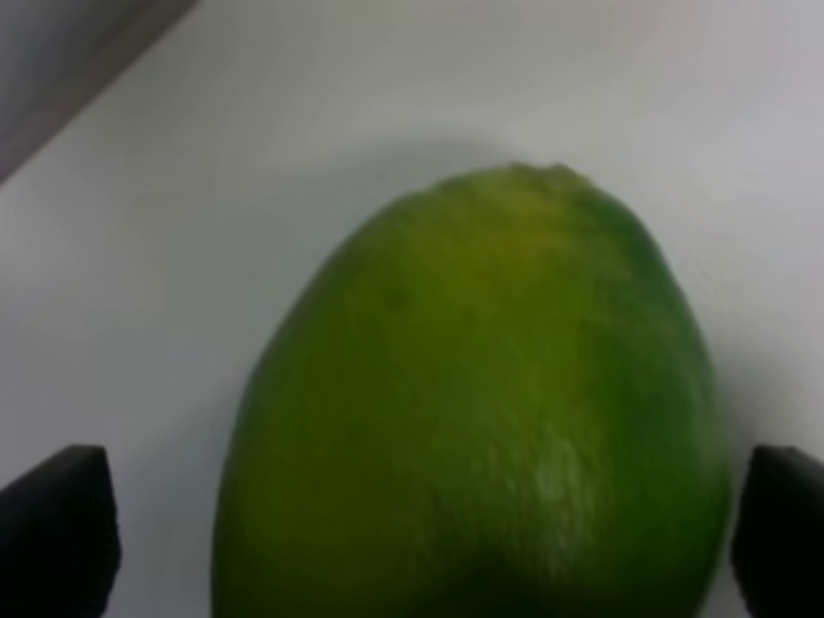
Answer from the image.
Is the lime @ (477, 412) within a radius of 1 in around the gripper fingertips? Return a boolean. False
